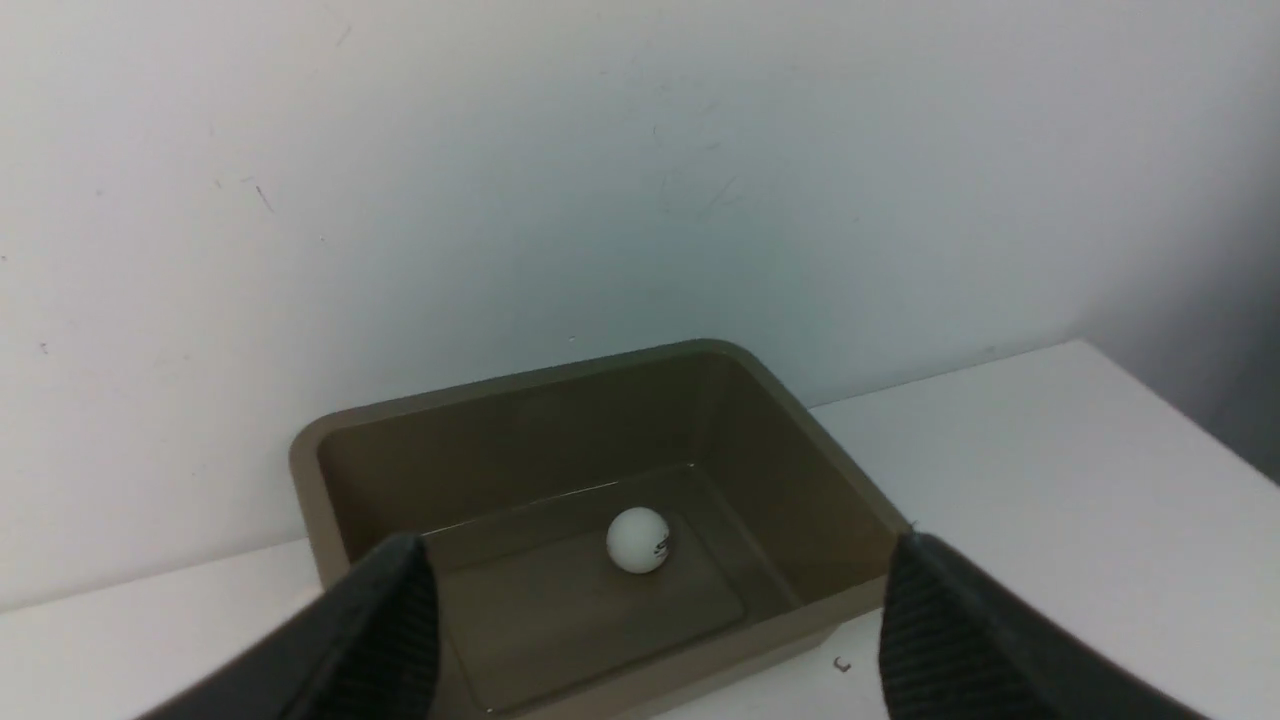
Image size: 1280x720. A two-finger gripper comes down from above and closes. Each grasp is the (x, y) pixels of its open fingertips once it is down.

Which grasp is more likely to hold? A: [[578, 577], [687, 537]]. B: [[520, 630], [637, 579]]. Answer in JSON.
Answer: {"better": "A", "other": "finger_hits_object"}

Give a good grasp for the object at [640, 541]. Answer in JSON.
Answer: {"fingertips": [[589, 547], [678, 568]]}

